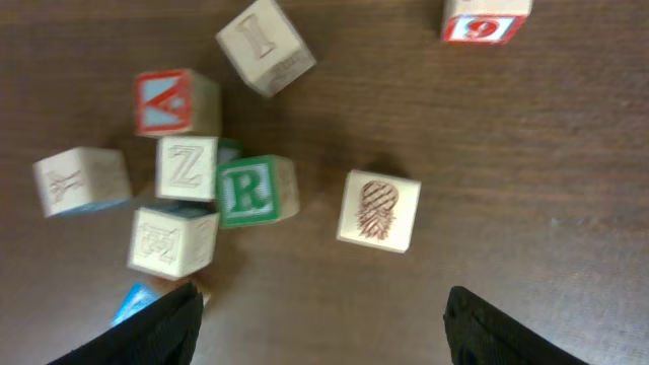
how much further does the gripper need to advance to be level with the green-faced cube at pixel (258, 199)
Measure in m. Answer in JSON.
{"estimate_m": 0.064}
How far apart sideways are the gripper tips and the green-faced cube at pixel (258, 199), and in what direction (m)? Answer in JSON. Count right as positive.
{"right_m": -0.030}
